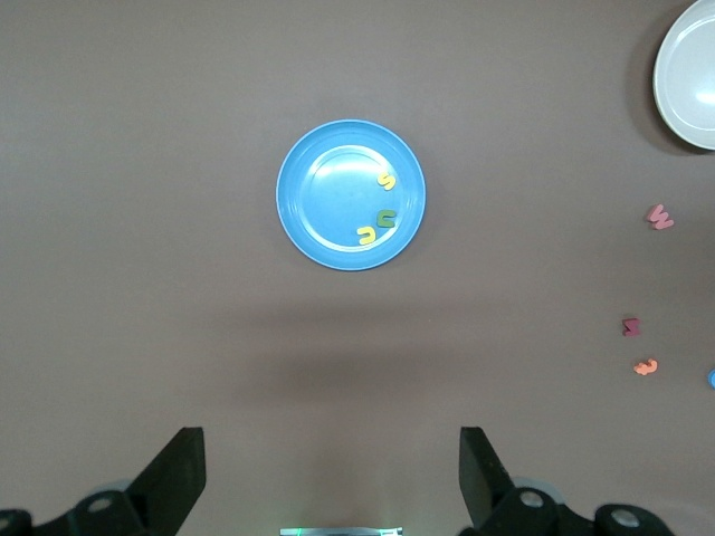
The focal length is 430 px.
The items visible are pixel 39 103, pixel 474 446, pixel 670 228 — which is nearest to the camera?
pixel 474 446

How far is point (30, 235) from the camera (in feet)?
1.962

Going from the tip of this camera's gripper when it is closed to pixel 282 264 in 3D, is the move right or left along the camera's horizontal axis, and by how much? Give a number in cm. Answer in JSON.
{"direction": "left", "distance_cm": 10.1}

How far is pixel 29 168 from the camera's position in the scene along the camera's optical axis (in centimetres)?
58.3

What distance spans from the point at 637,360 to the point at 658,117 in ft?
1.138

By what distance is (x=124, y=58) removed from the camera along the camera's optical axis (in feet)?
1.840

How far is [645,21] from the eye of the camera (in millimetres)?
562

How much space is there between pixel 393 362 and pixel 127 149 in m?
0.473

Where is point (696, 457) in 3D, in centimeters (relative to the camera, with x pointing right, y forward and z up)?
(52.3, 67.0, -28.8)

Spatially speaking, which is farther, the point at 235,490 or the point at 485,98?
the point at 235,490

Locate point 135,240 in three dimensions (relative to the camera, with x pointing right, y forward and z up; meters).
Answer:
(-0.315, 0.601, 0.045)

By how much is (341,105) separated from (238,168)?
16.2cm

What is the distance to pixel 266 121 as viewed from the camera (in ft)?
1.892

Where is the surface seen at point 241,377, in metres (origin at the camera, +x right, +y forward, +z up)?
(-0.176, 0.638, -0.155)

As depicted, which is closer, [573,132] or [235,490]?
[573,132]

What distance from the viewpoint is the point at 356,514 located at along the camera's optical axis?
67.8 cm

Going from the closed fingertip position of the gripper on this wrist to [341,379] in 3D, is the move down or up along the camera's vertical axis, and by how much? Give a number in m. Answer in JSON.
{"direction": "down", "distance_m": 0.094}

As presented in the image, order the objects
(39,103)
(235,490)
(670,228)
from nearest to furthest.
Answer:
(39,103) < (670,228) < (235,490)

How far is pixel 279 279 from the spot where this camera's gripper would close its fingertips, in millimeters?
464

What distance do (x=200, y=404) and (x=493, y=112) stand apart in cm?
59.1

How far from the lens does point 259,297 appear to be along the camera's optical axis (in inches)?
24.30

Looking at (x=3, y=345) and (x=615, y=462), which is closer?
(x=3, y=345)

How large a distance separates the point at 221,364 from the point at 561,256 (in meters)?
0.515

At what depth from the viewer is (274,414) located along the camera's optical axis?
2.125 ft

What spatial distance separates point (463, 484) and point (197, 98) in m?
0.580

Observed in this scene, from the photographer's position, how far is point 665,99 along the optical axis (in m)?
0.566

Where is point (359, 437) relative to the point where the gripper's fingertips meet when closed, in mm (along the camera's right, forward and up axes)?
(8, 491, -187)
